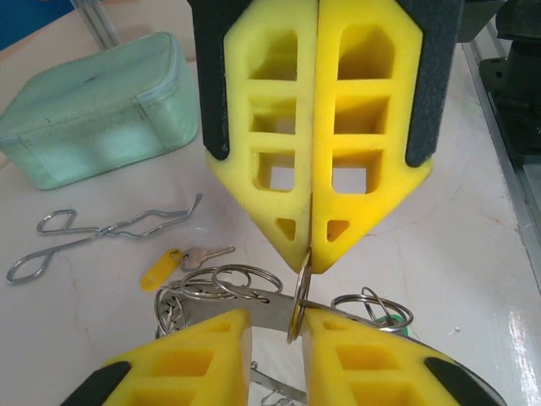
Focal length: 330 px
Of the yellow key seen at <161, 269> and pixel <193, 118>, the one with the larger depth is pixel <193, 118>.
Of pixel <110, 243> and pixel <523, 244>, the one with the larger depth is pixel <110, 243>.
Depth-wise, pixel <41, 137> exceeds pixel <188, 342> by 13.4 inches.
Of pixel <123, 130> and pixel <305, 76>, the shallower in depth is pixel <305, 76>.
